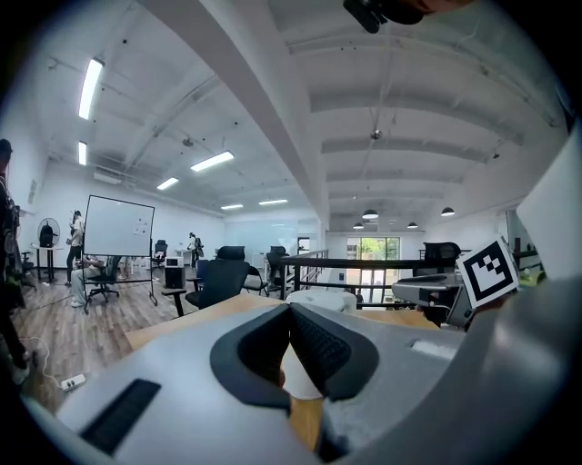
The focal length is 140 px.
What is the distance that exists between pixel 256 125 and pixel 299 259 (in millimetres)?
3115

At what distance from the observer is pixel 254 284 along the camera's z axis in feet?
7.55

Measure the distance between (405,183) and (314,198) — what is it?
4.24 metres

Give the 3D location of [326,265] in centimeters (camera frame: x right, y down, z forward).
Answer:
(34.2, 30.5, 124.9)

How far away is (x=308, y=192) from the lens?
2.67m

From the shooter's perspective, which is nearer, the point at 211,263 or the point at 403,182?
the point at 211,263

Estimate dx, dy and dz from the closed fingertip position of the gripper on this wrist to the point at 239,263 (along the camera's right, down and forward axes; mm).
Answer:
(-565, 281, 1321)

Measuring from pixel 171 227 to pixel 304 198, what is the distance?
19.715 ft

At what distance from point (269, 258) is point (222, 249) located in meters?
1.35

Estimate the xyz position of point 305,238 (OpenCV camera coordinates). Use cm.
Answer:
(65.4, 22.7, 612.2)

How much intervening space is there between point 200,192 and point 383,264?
728.2 centimetres

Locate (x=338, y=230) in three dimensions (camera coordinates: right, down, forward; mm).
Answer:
(2457, -161, 6765)

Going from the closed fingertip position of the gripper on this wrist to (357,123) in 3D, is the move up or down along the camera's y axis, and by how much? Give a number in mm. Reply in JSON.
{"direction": "up", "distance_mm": 2500}

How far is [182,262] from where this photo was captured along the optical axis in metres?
2.86

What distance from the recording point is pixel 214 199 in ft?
20.86

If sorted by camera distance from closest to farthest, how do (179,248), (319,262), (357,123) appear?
(319,262)
(357,123)
(179,248)

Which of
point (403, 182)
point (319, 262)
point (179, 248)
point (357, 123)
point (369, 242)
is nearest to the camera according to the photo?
point (319, 262)

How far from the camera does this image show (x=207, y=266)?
54.81 inches

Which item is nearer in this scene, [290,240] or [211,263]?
[211,263]

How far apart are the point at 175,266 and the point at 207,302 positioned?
247.0 cm

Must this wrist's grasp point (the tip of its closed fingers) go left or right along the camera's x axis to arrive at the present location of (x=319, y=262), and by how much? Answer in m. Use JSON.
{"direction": "right", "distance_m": 0.269}

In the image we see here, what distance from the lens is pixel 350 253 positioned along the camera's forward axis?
21.005ft

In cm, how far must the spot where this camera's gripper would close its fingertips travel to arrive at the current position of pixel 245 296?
101.3

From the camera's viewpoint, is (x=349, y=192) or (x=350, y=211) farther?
(x=350, y=211)

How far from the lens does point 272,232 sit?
617.5 cm

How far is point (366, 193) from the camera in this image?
5499mm

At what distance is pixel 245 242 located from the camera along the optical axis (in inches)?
244.64
